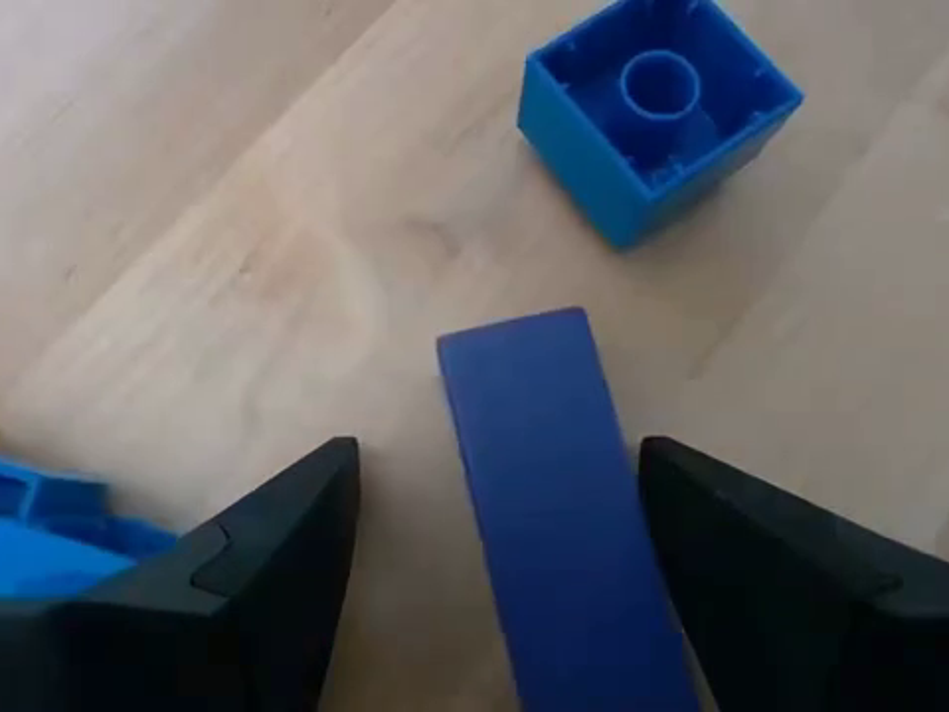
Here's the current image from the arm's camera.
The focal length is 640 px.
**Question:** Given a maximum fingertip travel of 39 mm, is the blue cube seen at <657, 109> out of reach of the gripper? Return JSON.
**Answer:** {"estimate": true}

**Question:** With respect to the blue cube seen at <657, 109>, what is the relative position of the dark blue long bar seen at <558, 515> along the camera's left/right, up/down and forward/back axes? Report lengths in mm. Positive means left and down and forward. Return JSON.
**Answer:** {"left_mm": 19, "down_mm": 65, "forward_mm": -14}

